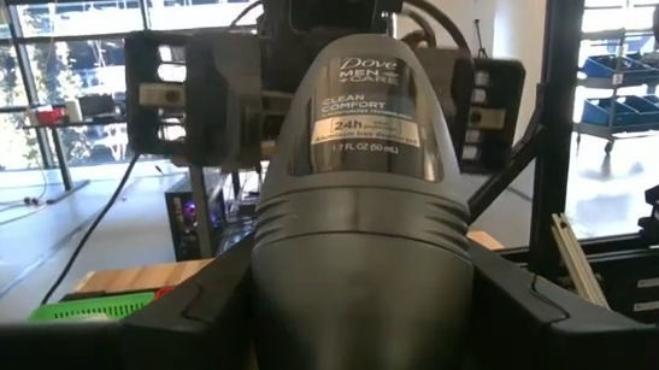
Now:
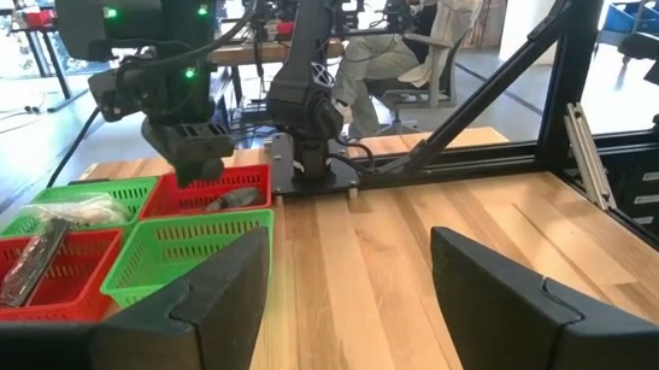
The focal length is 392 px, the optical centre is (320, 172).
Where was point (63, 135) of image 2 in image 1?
[58, 227]
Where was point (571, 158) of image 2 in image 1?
[563, 266]
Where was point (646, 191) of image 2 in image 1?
[643, 297]
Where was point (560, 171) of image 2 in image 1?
[555, 278]
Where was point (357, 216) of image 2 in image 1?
hidden
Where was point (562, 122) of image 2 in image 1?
[549, 232]
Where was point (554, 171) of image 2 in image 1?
[549, 278]
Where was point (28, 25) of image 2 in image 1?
[39, 123]
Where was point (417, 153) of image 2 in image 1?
hidden
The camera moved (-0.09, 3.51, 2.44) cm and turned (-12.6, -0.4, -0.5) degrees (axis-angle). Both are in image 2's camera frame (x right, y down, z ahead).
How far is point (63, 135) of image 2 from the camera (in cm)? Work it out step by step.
In image 1: (58, 227)
Lens distortion: small
Corrected for the turn = (58, 227) rotated by (12.6, 0.4, 0.5) degrees = (63, 138)
Parallax in y = 138 - 135 = 3 px, too small to triangulate
Depth by eye ≈ 331.4 cm
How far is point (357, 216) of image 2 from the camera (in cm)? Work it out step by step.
In image 1: hidden, so can't triangulate
Depth by eye ≈ 51.5 cm
